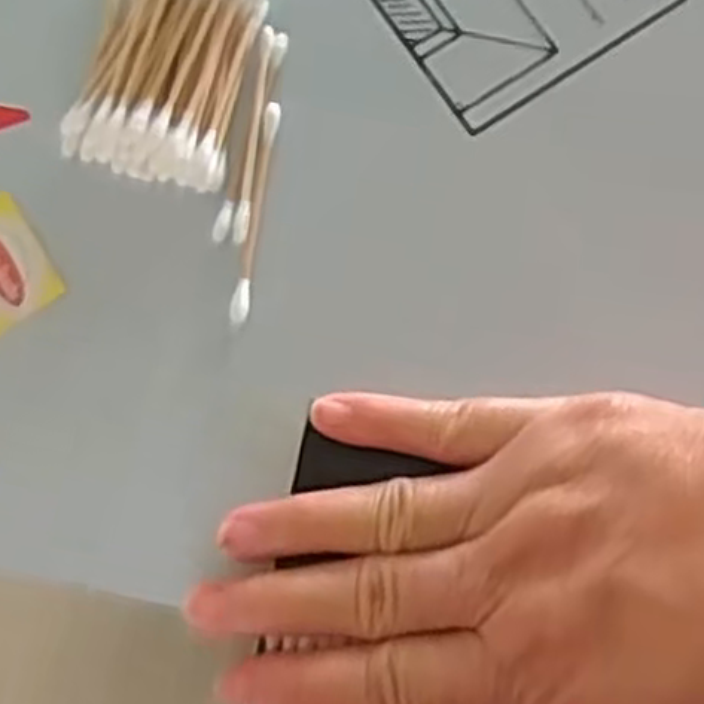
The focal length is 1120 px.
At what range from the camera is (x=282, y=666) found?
297 mm

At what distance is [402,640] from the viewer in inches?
11.51

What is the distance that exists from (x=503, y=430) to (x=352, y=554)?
53mm

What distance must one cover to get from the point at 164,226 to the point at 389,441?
0.313 feet

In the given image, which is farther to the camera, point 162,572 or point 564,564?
point 162,572

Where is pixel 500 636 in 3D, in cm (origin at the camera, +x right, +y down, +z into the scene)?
(3.7, 7.0, 28.0)

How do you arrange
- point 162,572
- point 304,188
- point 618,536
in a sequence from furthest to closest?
1. point 304,188
2. point 162,572
3. point 618,536

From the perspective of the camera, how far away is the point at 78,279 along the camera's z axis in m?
0.337

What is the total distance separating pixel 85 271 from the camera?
337 mm

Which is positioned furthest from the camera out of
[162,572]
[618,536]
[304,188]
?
[304,188]

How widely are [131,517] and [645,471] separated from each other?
0.143m

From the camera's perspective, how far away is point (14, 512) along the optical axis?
32.1 centimetres

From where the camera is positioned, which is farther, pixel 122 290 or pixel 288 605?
pixel 122 290

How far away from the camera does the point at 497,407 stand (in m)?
0.310

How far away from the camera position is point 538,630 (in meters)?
0.277

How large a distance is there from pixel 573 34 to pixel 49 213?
176 millimetres

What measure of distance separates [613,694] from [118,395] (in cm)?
16.0

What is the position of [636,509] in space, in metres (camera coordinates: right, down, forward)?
(0.070, 0.039, 0.277)

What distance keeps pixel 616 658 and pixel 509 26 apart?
19.9 centimetres

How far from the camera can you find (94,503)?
0.322 m

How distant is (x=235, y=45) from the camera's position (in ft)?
1.139

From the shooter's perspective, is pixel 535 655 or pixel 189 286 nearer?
pixel 535 655

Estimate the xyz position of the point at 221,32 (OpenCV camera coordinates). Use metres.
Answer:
(-0.041, -0.100, 0.344)
